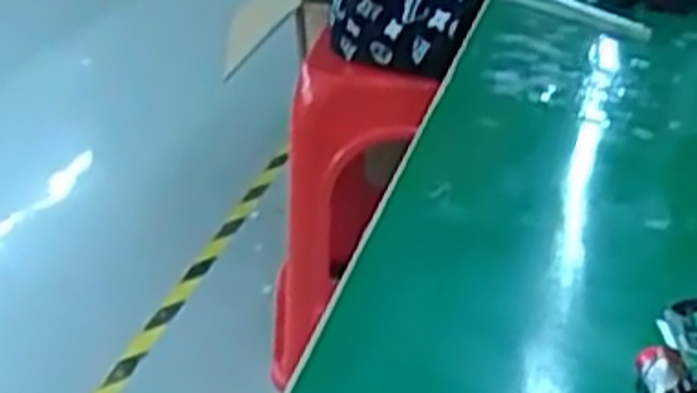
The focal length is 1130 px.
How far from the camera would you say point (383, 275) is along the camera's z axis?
0.52 metres

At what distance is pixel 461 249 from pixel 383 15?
37.78 inches

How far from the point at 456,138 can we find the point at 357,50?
924 mm

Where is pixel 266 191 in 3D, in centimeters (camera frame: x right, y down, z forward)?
(-17.3, -1.2, 237.9)

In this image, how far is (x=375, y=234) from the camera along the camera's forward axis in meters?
0.55

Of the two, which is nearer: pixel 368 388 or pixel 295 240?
pixel 368 388

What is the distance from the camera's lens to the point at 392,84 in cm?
151.4

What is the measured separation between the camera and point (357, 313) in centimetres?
49.3

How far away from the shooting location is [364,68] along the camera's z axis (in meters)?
1.54

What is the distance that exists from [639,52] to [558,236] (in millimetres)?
292

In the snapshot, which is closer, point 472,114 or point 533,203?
point 533,203

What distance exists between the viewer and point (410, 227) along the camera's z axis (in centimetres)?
56.2

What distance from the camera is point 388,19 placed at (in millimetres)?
1469

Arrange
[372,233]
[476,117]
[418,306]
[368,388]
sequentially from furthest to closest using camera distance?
[476,117] → [372,233] → [418,306] → [368,388]

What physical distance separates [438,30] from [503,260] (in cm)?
92.3

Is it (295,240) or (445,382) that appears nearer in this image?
(445,382)

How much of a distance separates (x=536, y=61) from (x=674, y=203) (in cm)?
21.1

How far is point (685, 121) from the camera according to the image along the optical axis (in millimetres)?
679

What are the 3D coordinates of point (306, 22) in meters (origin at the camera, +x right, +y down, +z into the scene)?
(-0.075, -0.313, 2.031)

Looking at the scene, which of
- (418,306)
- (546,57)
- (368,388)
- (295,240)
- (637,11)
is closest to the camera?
(368,388)

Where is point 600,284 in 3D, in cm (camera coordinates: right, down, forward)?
(11.4, 4.0, 50.8)

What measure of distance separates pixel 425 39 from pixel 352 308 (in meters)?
0.99

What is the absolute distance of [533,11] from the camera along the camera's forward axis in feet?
2.86
